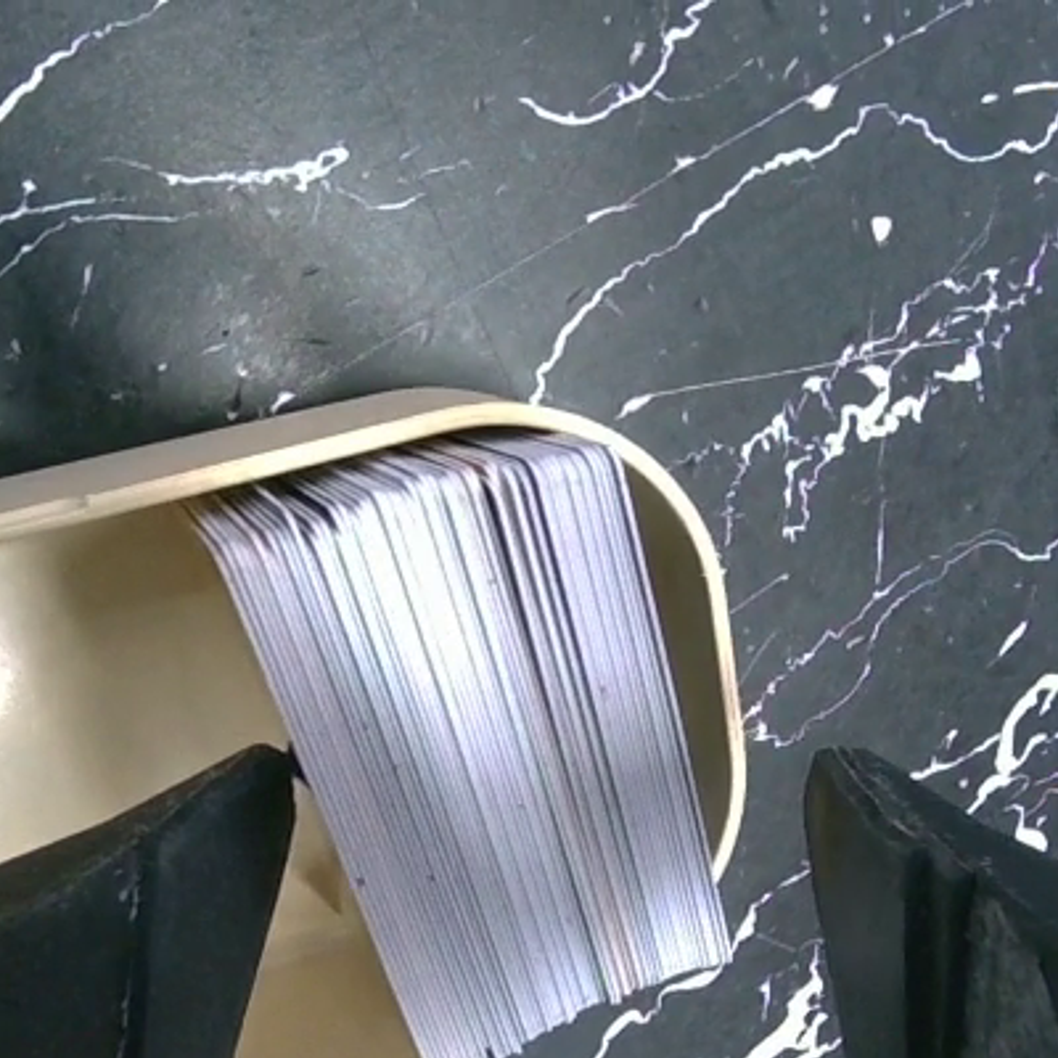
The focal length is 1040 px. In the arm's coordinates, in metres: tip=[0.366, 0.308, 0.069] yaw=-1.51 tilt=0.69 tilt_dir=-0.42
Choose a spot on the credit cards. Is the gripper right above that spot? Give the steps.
Credit cards: at (485, 715)
Where the gripper would land: (548, 761)
Error right in the picture ~ -0.012 m
Error up in the picture ~ 0.012 m
Picture right, in the arm's axes = (cos(yaw), sin(yaw)) = (cos(-1.51), sin(-1.51)) = (0.061, -0.998)
Picture up, in the arm's axes = (-sin(yaw), cos(yaw)) = (0.998, 0.061)
Move = error right * picture right + error up * picture up = -0.012 * (0.061, -0.998) + 0.012 * (0.998, 0.061) = (0.011, 0.013) m
Target = tip + move = (0.366, 0.308) + (0.011, 0.013) = (0.377, 0.321) m
Length of the move = sqrt(0.011**2 + 0.013**2) = 0.017 m
Lined up (within 0.02 m)? 0.017 < 0.02, so yes
